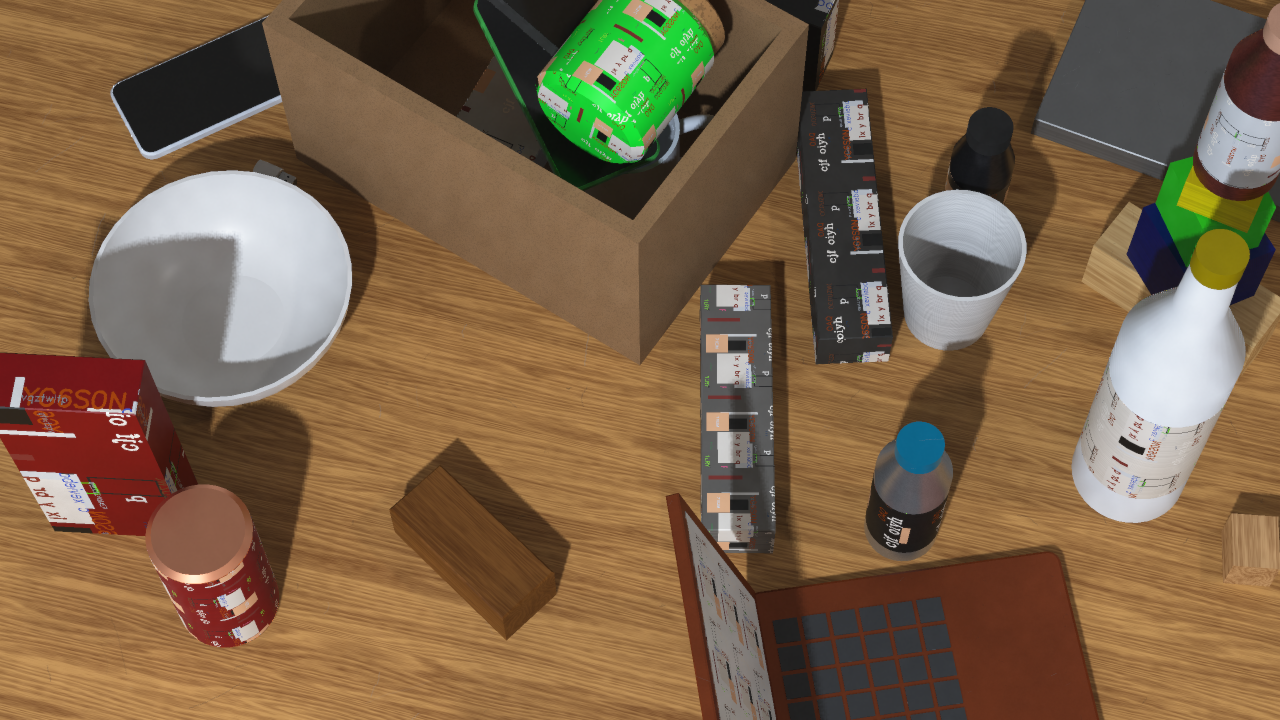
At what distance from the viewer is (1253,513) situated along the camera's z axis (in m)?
1.588

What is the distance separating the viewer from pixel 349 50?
5.484 feet

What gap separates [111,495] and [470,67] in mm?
433

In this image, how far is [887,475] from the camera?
149.0 cm

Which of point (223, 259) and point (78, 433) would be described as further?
point (223, 259)

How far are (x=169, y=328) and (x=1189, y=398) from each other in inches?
27.43

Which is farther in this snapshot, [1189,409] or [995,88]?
[995,88]

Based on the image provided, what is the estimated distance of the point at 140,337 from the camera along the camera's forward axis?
1634 mm

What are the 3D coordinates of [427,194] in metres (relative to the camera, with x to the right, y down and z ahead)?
(-0.146, -0.113, 1.627)

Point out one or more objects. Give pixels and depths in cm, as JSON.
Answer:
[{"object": "box", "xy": [90, 440], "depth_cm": 145.0}]

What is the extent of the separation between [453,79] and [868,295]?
0.357 metres

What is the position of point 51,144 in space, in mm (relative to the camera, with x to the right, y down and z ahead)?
(-428, -157, 1725)

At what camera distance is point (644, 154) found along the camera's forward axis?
1.544 m

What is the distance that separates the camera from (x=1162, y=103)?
5.611 ft

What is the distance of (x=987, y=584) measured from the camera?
1.554 m

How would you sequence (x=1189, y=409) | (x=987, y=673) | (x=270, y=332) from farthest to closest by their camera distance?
(x=270, y=332)
(x=987, y=673)
(x=1189, y=409)

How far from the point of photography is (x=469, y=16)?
5.806ft

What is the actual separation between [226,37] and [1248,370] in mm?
775
